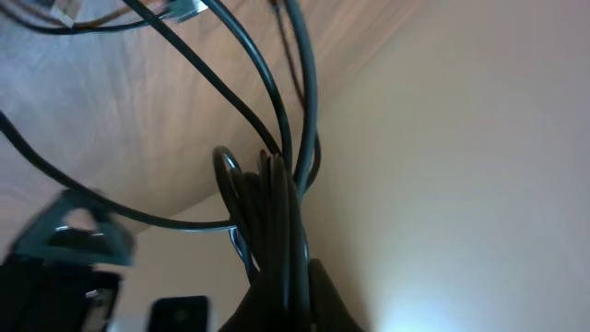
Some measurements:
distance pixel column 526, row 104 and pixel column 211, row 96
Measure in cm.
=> 38.3 centimetres
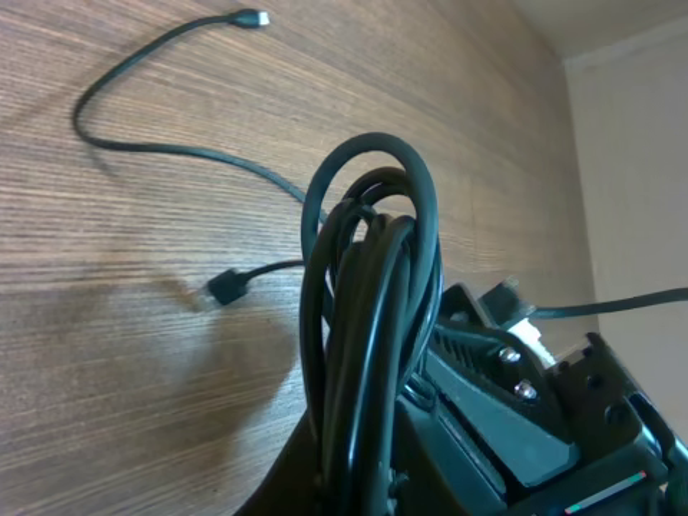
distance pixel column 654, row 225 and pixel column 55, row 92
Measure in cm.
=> 85.8 centimetres
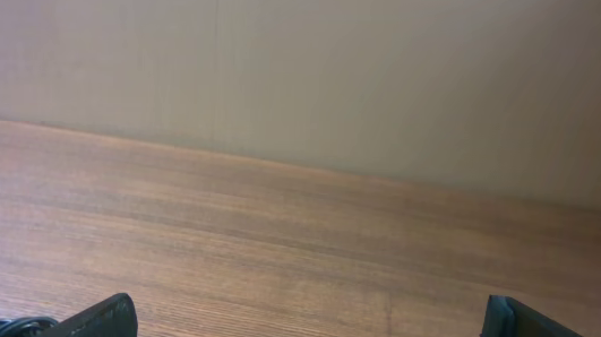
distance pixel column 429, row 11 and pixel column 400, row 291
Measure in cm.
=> 39.4 centimetres
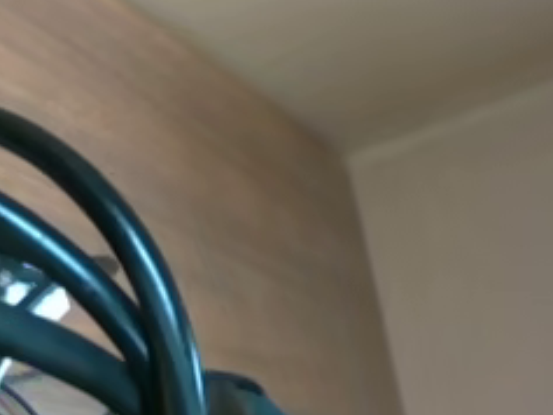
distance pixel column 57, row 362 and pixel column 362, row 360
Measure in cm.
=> 91.3 centimetres
